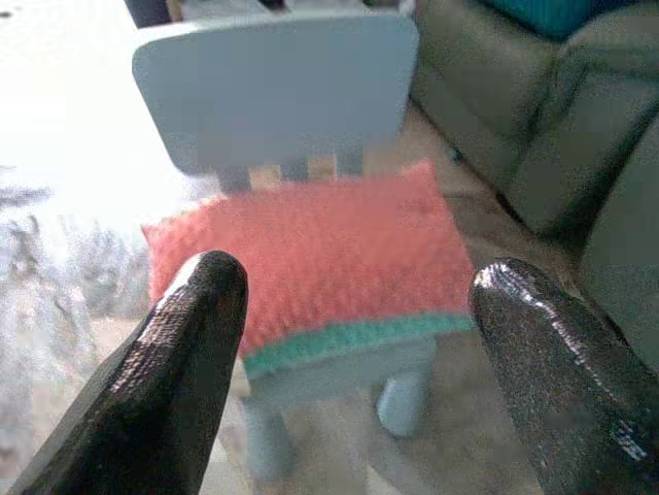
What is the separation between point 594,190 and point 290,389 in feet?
2.549

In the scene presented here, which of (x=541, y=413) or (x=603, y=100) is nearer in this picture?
(x=541, y=413)

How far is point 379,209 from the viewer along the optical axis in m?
0.556

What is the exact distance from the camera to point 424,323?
574 mm

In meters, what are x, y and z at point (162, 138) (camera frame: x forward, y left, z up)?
(0.539, 0.224, 0.136)

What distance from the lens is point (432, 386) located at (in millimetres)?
872

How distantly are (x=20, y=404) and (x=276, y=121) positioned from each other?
0.780 metres

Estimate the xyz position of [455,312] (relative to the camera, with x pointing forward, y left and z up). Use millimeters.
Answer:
(562, -161, -93)

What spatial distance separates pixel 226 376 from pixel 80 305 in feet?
3.519

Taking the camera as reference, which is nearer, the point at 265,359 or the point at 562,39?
the point at 265,359

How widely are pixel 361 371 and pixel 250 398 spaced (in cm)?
15.4

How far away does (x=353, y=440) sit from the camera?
0.796 metres

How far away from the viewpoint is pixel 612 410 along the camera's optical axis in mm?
59

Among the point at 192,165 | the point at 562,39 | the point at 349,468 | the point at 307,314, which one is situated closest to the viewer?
the point at 307,314

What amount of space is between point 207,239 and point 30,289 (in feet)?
2.537

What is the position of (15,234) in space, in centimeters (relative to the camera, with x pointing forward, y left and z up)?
(113.7, 87.6, 2.4)

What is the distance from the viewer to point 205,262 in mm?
91

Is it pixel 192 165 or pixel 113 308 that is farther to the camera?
pixel 113 308

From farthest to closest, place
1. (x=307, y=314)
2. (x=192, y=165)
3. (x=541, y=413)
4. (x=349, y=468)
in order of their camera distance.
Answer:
1. (x=349, y=468)
2. (x=192, y=165)
3. (x=307, y=314)
4. (x=541, y=413)

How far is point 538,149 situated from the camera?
1.011 metres

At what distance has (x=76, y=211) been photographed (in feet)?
3.932

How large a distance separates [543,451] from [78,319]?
1.096 meters

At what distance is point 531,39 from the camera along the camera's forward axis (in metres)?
0.958
